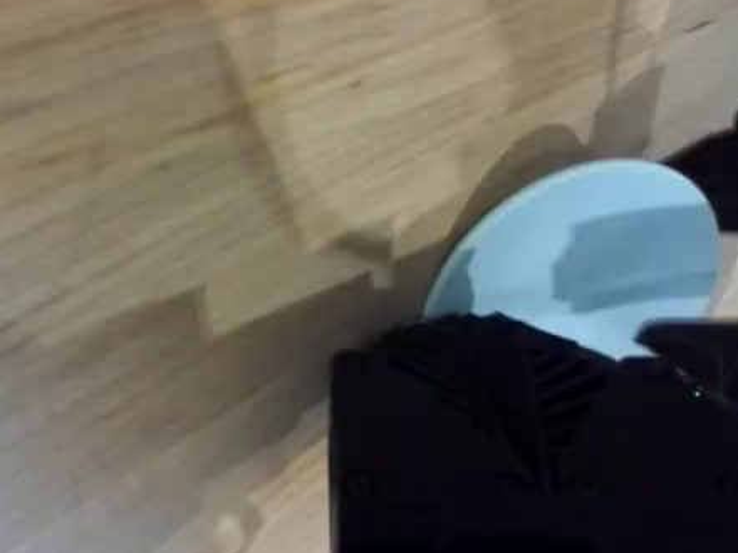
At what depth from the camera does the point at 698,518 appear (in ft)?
0.36

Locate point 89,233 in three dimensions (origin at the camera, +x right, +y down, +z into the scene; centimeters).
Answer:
(-5.0, -0.8, 10.6)

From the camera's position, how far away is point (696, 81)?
303mm

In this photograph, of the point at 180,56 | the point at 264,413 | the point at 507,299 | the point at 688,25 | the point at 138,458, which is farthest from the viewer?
the point at 688,25

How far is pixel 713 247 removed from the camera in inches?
8.34

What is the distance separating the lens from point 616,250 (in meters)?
0.21

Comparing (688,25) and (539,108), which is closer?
(539,108)

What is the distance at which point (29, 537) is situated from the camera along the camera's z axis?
0.12 m

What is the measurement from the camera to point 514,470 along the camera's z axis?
133 millimetres

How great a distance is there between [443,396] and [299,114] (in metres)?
0.08

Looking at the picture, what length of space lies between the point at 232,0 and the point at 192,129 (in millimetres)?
24

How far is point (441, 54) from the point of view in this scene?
0.16m

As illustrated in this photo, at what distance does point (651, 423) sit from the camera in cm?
14.7

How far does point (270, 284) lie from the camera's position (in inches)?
5.73

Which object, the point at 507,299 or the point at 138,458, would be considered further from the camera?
the point at 507,299

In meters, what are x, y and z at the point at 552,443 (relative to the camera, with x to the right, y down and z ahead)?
(0.041, 0.038, 0.142)

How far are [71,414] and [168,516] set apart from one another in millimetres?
49

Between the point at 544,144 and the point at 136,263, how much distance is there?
154 millimetres

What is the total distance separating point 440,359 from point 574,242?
6.4 centimetres

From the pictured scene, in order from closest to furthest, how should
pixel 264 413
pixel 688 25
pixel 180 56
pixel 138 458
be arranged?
pixel 180 56 → pixel 138 458 → pixel 264 413 → pixel 688 25

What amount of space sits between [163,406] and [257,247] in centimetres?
4.2

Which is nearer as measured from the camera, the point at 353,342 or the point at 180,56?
the point at 180,56

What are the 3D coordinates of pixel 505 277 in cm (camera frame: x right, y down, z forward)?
(4.3, 0.0, 19.9)
